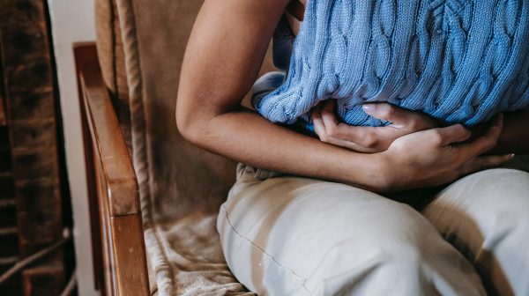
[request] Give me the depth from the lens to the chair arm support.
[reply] 1.20 m
